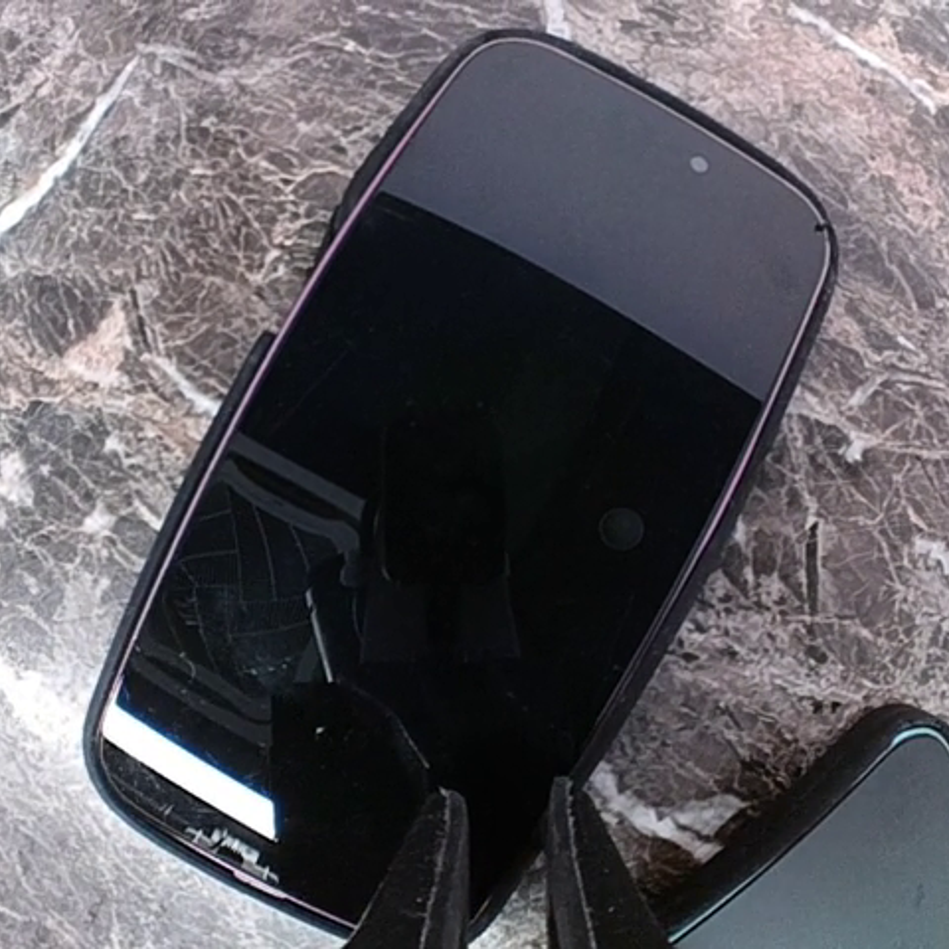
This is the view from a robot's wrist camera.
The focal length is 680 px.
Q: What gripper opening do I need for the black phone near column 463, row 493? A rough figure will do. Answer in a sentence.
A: In reality, the black phone near column 463, row 493 is 7 centimeters wide.
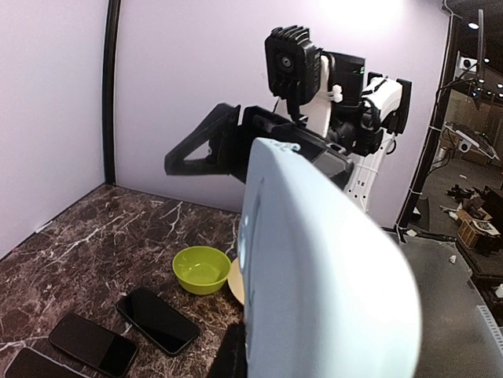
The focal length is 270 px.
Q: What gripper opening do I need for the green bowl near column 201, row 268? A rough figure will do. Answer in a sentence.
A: In reality, the green bowl near column 201, row 268 is 11 centimeters wide.
